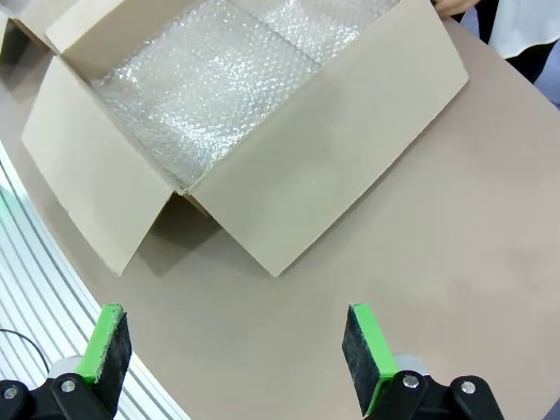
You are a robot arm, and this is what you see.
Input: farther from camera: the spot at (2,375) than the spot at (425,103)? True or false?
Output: True.
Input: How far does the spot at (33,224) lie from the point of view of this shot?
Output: Somewhere near 603 millimetres.
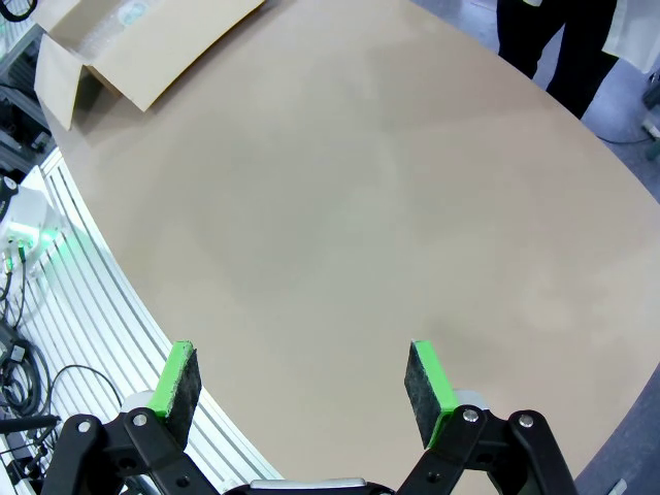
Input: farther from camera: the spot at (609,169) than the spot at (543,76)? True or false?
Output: False.
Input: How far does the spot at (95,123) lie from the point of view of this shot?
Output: Somewhere near 521 millimetres.
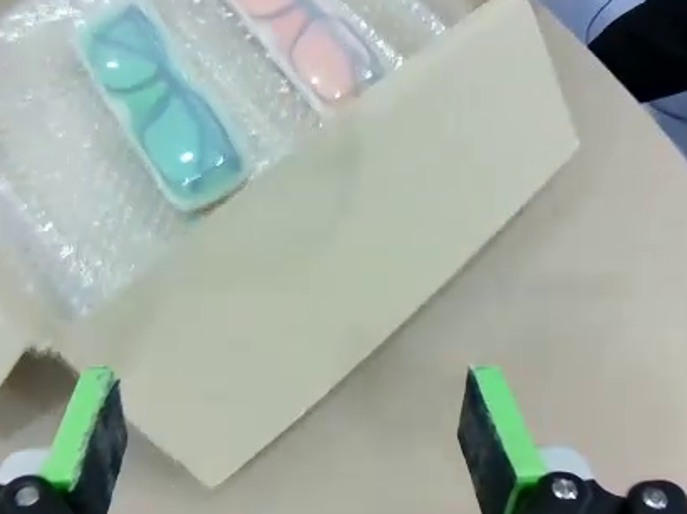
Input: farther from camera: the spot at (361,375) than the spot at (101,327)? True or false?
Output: True.
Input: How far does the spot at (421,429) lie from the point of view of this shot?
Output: Somewhere near 372 millimetres.
